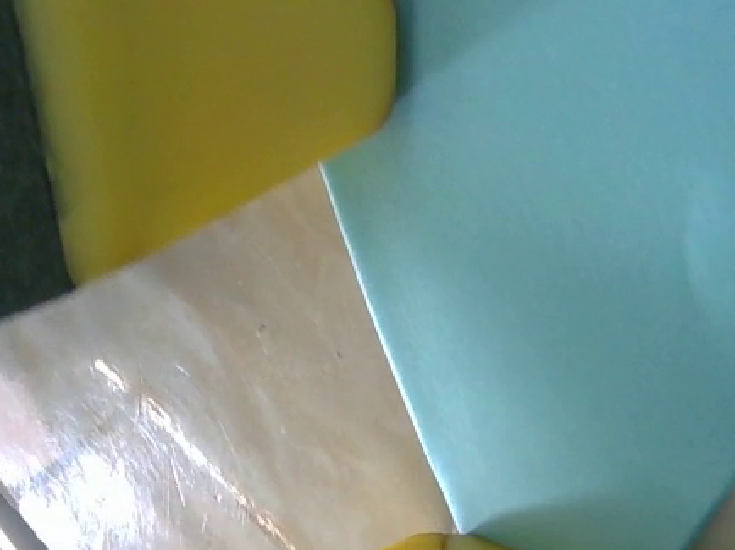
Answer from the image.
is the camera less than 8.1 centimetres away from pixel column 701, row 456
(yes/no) yes
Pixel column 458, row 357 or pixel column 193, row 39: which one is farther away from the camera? pixel column 458, row 357
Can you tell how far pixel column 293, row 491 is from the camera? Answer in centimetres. around 11.2 centimetres
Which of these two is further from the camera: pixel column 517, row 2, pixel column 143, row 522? pixel column 143, row 522
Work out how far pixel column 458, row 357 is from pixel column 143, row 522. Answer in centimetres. around 10.4 centimetres
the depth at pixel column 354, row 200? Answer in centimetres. around 8.8 centimetres
